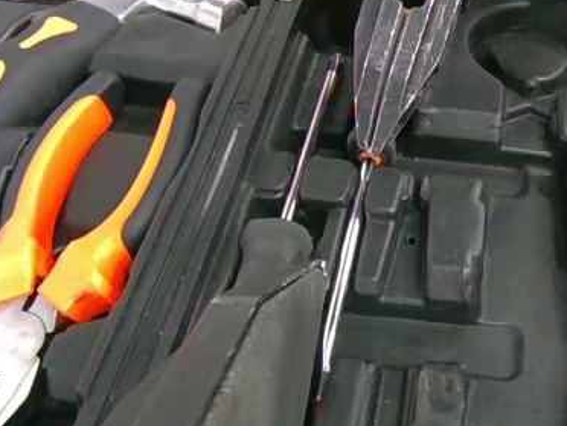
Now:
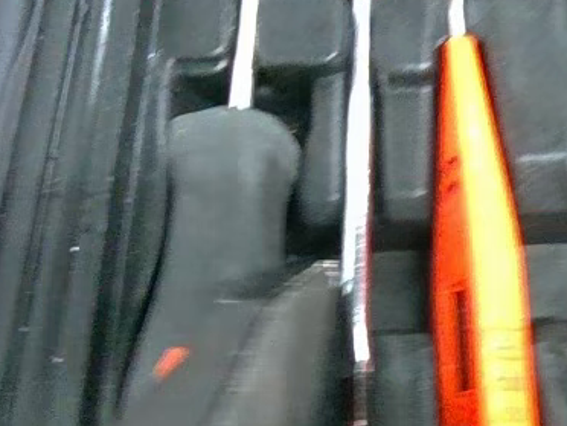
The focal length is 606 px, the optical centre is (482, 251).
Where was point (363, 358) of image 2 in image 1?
[326, 366]
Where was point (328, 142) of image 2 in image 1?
[330, 245]
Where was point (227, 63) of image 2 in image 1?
[283, 194]
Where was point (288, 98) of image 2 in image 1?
[312, 219]
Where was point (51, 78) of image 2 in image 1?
[188, 190]
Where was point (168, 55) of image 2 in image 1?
[251, 186]
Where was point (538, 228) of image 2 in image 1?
[442, 311]
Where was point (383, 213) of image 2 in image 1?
[354, 288]
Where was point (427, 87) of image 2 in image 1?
[392, 222]
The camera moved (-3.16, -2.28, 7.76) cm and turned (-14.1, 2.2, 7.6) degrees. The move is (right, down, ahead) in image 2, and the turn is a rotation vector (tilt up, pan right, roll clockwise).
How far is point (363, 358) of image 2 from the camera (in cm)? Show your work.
In image 1: (326, 366)
Lens distortion: small
Corrected for the turn = (326, 366) rotated by (14.1, -2.2, -7.6) degrees = (311, 237)
Parallax in y = 237 - 358 = -121 px
Pixels from centre = 237 - 251 = -14 px
Depth = (focal length × move down - pixels from centre × move ahead) / parallax = (606 × (-2.28) - (-14) × 7.76) / (-121) = (-1381.68 - (-108.64)) / (-121) = -1273.04 / (-121) = 10.5 cm
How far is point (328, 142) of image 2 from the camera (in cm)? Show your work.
In image 1: (330, 245)
Lens distortion: small
Corrected for the turn = (330, 245) rotated by (14.1, -2.2, -7.6) degrees = (290, 115)
Parallax in x = 290 - 328 = -38 px
Pixels from centre = 290 - 482 = -192 px
Depth = (focal length × move right - pixels from centre × move ahead) / parallax = (606 × (-3.16) - (-192) × 7.76) / (-38) = (-1914.96 - (-1489.92)) / (-38) = -425.04 / (-38) = 11.2 cm
